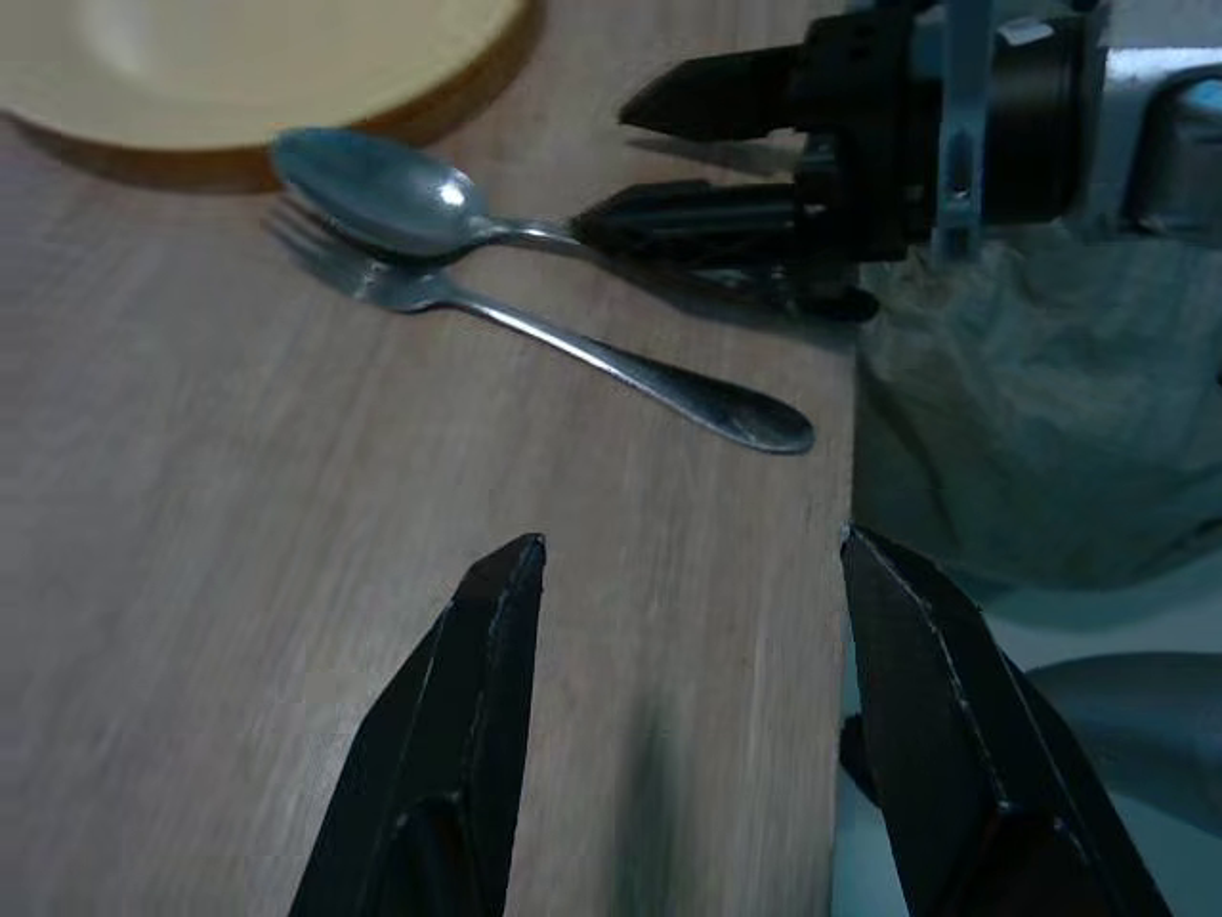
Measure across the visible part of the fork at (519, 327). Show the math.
True size ≈ 17.0 cm
Opposite edges: (273, 234), (813, 438)
Apparent size = √((813 − 273)² + (438 − 234)²) = 577 px
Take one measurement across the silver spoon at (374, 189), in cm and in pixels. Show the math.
True size ≈ 7.6 cm
Opposite edges: (272, 153), (522, 242)
Apparent size = √((522 − 272)² + (242 − 153)²) = 265 px
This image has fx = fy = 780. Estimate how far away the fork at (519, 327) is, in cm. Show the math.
Depth = focal length × true size ÷ apparent size = 780 × 17.0 ÷ 577 = 23.0 cm
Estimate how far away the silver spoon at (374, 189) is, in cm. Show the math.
Depth = focal length × true size ÷ apparent size = 780 × 7.6 ÷ 265 = 22.4 cm
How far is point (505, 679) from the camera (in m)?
0.08
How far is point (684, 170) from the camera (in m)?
0.26
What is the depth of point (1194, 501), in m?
0.65
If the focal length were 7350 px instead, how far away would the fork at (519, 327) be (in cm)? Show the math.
Depth = focal length × true size ÷ apparent size = 7350 × 17.0 ÷ 577 = 216.6 cm
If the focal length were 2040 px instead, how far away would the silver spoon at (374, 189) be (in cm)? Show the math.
Depth = focal length × true size ÷ apparent size = 2040 × 7.6 ÷ 265 = 58.5 cm
